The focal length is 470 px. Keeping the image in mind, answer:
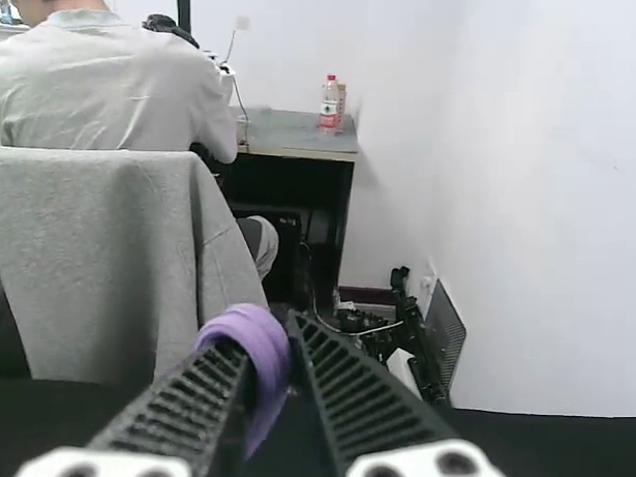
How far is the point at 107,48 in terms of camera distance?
2.810 feet

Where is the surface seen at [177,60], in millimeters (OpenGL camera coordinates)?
(-276, 349, -913)

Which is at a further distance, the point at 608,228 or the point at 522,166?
the point at 522,166

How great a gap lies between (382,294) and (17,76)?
4.938 feet

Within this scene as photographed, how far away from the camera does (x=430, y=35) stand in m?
1.577

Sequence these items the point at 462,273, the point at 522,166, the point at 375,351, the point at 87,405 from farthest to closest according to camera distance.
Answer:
the point at 375,351, the point at 462,273, the point at 522,166, the point at 87,405

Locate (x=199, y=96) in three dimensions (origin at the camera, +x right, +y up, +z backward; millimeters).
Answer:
(-246, 294, -963)

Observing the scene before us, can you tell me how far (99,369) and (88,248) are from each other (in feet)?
0.617

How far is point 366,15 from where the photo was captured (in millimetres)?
1702

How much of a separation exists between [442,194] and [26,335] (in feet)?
4.116

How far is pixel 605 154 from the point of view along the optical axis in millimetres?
740

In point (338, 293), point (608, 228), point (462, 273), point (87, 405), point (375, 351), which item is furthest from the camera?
point (338, 293)

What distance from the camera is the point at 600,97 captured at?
763 mm

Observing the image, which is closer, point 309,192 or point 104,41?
point 104,41

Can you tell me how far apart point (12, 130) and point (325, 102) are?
1.144 m

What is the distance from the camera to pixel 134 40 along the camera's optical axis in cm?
89.7

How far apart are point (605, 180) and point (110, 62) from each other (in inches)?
33.76

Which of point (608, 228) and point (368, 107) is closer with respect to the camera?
point (608, 228)

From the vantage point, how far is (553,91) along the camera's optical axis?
0.912 metres

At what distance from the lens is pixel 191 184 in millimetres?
641

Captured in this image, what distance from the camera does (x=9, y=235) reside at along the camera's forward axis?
615 millimetres

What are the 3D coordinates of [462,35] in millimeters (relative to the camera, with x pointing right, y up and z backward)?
(453, 635, -1475)

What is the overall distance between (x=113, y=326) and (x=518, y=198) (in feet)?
2.745
